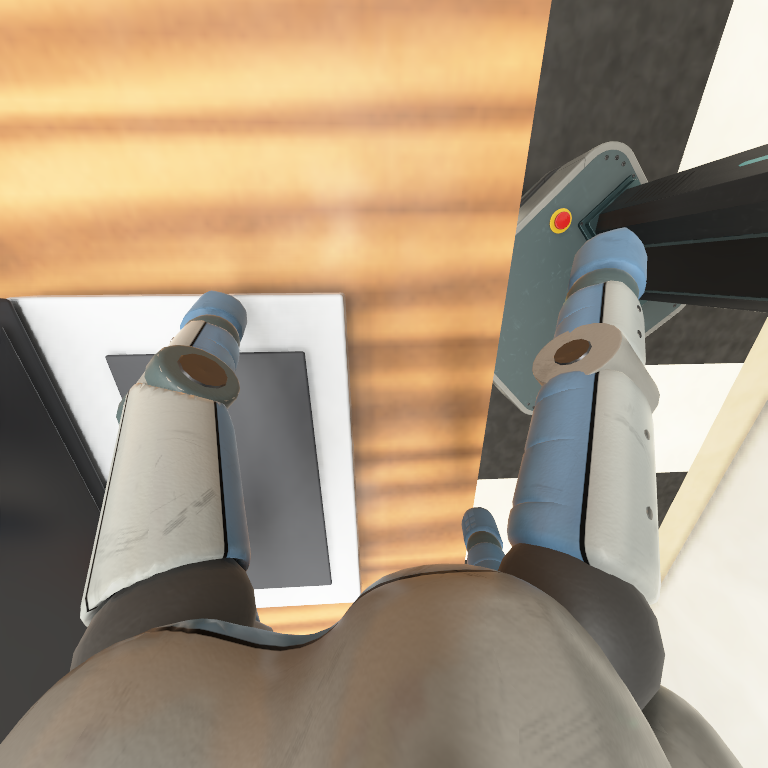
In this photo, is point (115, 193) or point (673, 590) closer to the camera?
point (115, 193)

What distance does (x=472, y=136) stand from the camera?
134 mm

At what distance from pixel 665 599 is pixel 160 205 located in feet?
8.20

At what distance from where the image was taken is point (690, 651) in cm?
139.3

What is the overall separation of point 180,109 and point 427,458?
0.769 ft

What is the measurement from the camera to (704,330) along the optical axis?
0.96 meters

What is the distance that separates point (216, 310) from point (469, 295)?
0.428 ft

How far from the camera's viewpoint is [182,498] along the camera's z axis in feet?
0.16

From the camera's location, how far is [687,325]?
37.53 inches

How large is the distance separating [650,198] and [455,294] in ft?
1.96

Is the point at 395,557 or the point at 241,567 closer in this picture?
the point at 241,567

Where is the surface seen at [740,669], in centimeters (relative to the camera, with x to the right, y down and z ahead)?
(156.1, 125.0, 120.2)

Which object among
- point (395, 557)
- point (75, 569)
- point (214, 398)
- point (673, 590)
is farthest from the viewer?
point (673, 590)

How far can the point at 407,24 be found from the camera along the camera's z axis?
11.8 centimetres

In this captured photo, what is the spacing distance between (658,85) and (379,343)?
1157 mm

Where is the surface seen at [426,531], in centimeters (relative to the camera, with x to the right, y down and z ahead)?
(3.6, 12.6, 23.4)

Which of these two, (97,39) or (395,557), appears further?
(395,557)

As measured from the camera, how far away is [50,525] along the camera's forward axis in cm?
15.4

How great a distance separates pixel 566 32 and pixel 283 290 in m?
1.06

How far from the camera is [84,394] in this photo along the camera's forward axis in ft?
0.52

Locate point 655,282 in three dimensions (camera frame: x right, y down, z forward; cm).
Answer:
(56.0, -20.9, 56.6)

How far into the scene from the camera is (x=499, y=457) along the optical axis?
3.705 feet

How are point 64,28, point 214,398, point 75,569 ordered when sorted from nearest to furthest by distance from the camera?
point 214,398
point 64,28
point 75,569
